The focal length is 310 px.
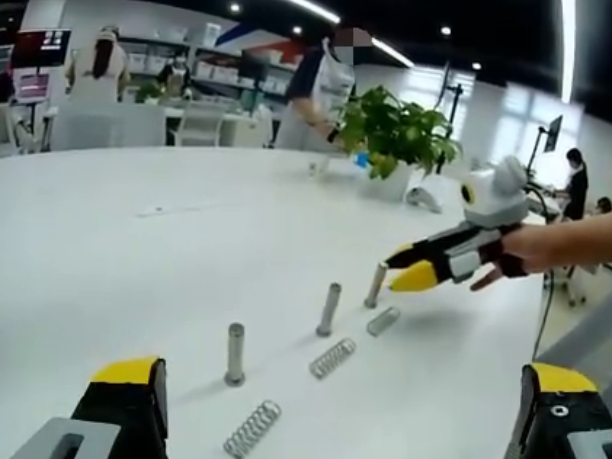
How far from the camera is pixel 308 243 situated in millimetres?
508

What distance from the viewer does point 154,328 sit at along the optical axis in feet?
0.839

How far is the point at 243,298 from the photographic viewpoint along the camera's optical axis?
0.335 meters

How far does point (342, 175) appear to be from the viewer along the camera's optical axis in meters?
1.128

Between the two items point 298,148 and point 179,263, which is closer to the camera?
point 179,263

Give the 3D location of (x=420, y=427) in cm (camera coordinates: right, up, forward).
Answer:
(8.6, -16.3, 19.9)

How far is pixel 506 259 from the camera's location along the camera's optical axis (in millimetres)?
313

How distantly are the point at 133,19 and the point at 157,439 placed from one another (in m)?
5.466

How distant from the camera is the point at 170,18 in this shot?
377.7 cm

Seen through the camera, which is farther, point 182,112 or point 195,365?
point 182,112

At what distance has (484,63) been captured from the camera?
3.807 m

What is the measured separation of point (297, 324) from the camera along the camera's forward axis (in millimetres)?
310

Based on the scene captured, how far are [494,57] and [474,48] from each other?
1.167ft

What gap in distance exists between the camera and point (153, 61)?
3916 millimetres

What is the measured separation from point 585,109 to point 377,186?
4835mm

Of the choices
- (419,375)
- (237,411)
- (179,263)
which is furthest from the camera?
(179,263)

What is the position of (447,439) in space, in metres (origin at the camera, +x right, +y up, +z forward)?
(0.106, -0.172, 0.186)

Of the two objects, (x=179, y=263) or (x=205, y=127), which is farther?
(x=205, y=127)

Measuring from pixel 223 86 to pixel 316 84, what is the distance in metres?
4.065

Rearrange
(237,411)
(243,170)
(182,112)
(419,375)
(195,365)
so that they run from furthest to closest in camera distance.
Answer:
(182,112) > (243,170) > (419,375) > (195,365) > (237,411)

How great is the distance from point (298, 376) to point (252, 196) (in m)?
0.491

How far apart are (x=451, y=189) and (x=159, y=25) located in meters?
4.969

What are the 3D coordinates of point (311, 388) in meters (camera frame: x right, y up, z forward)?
(0.001, -0.132, 0.232)
